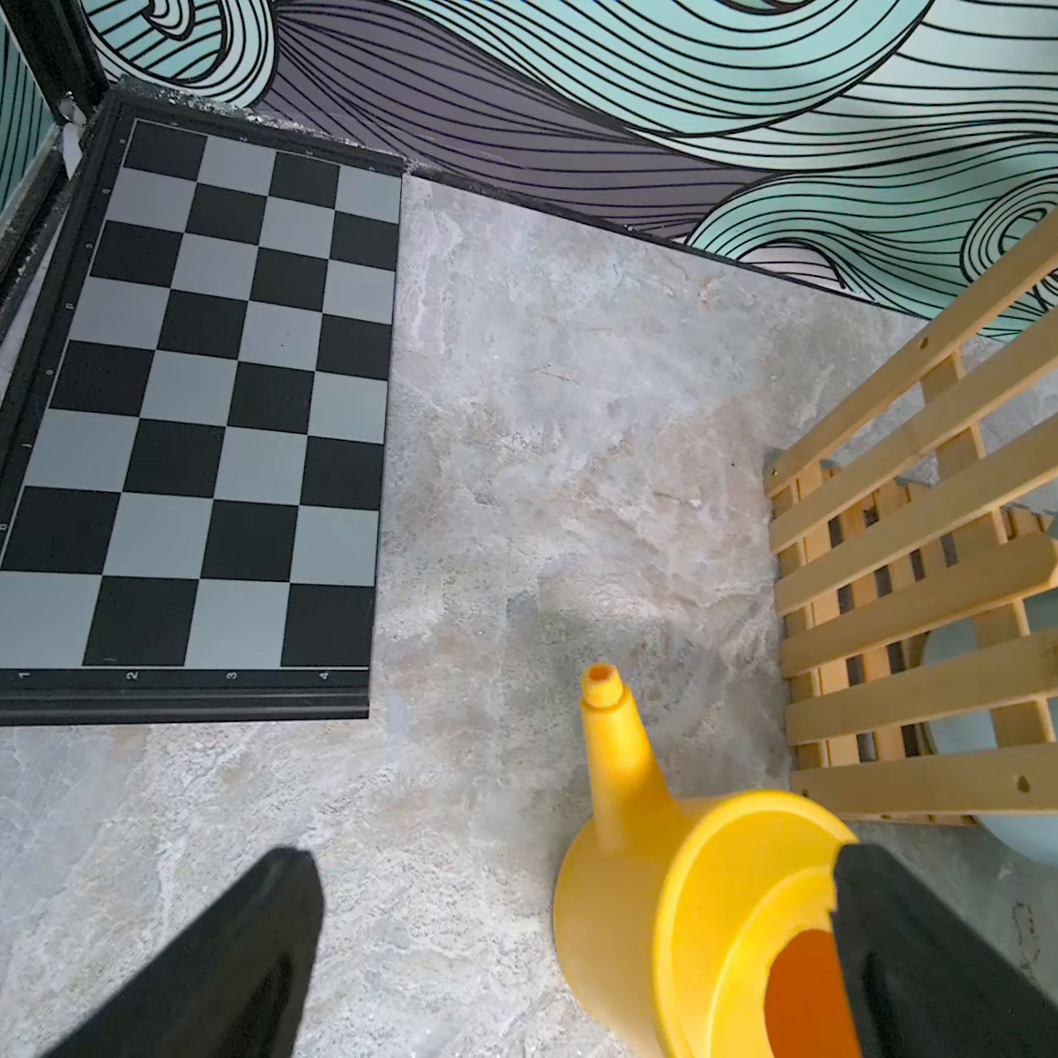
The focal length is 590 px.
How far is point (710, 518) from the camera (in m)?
0.388
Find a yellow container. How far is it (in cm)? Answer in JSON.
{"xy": [694, 887], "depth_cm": 20.1}
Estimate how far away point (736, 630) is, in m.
0.364
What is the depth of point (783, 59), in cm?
39.6
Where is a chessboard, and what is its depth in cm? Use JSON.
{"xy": [159, 585], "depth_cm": 24.9}
